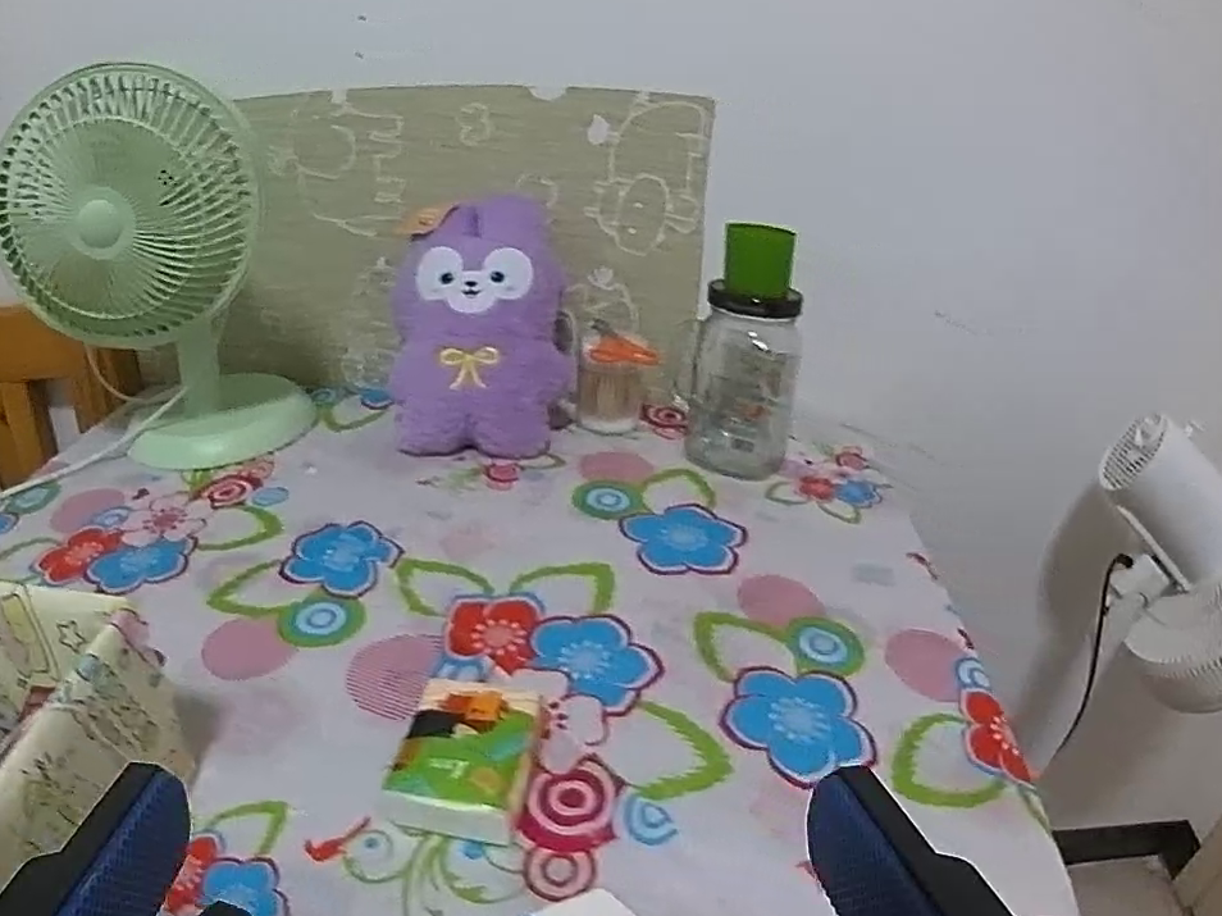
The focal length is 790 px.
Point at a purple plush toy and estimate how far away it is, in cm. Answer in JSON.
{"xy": [477, 370], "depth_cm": 57.7}
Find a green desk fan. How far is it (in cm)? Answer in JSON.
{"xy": [121, 179], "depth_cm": 44.2}
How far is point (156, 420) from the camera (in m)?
0.631
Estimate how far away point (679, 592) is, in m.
0.456
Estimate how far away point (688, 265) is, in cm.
63.9
